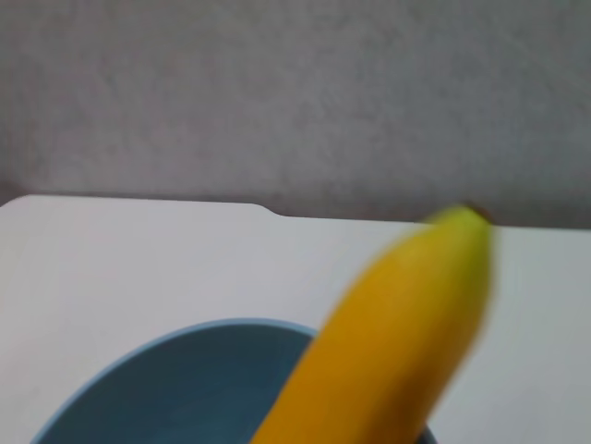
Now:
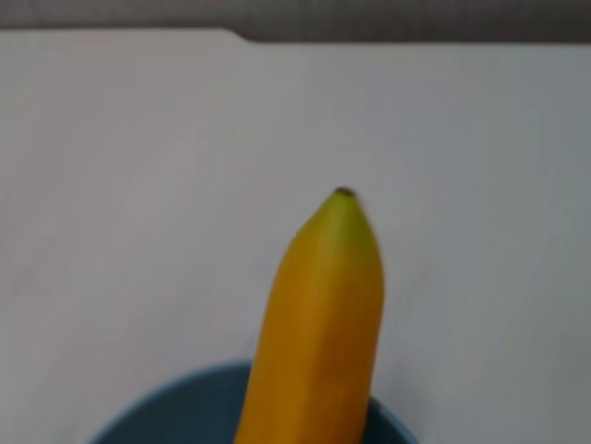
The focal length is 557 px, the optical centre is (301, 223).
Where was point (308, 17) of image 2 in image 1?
[328, 193]
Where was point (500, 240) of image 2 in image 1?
[513, 395]
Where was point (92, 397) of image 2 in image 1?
out of view
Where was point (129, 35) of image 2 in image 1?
[166, 201]
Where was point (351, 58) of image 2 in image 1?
[366, 228]
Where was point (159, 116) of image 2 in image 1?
[191, 271]
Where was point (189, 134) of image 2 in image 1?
[219, 288]
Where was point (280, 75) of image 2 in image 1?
[302, 240]
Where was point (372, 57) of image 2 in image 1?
[385, 228]
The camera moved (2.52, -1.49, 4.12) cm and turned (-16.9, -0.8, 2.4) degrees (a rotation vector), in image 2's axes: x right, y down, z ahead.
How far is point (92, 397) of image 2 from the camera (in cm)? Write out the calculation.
In image 1: out of view, so can't triangulate
Depth ≈ 32.2 cm
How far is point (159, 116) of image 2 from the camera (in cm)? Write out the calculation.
In image 1: (191, 271)
Lens distortion: small
Corrected for the turn = (191, 271) rotated by (16.9, 0.8, -2.4) degrees = (196, 110)
Disparity in x = 196 - 159 = 37 px
Pixels from centre = 196 - 301 = -105 px
Depth = (focal length · move right - pixels from centre · move ahead) / disparity = (557 · 2.52 - (-105) · 4.12) / 37 = (1403.64 - (-432.6)) / 37 = 1836.24 / 37 = 49.6 cm
